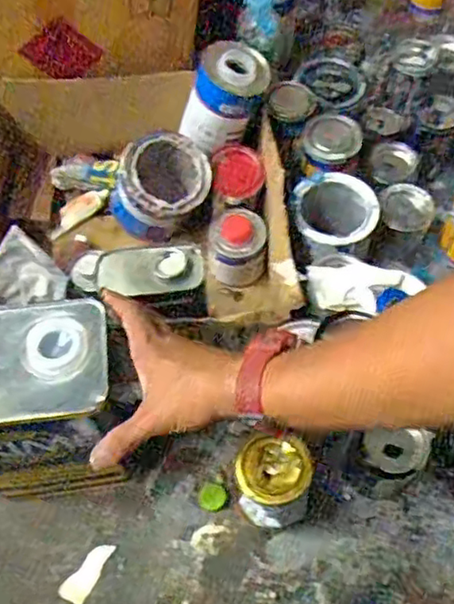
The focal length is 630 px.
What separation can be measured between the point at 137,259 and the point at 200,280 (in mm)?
66

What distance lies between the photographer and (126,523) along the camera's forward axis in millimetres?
697

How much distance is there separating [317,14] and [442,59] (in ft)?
0.810

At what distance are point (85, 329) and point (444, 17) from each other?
2.731 feet

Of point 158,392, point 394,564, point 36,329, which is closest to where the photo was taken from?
point 158,392

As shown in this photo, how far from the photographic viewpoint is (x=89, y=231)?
865 millimetres

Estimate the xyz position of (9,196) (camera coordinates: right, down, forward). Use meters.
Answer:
(-0.280, -0.136, 0.819)

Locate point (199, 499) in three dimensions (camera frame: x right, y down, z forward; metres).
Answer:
(-0.031, 0.223, 0.710)

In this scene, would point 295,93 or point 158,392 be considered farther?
point 295,93

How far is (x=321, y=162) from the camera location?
2.566 ft

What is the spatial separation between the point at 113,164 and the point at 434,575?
0.660m

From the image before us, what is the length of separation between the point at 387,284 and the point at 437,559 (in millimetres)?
303

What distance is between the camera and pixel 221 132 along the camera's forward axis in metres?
0.789

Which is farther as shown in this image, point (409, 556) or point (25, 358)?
point (409, 556)

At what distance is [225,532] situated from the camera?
2.271 ft

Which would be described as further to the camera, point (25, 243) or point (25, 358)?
point (25, 243)

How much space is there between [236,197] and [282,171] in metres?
0.094

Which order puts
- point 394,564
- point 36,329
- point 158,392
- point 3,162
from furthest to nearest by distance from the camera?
point 3,162
point 394,564
point 36,329
point 158,392

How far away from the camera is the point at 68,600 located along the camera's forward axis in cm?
66.1

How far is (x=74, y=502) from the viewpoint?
70.3cm

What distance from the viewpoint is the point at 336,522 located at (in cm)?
69.1

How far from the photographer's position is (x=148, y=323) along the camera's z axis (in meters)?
0.539

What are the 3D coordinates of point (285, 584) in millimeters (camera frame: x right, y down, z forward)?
(62, 300, 664)
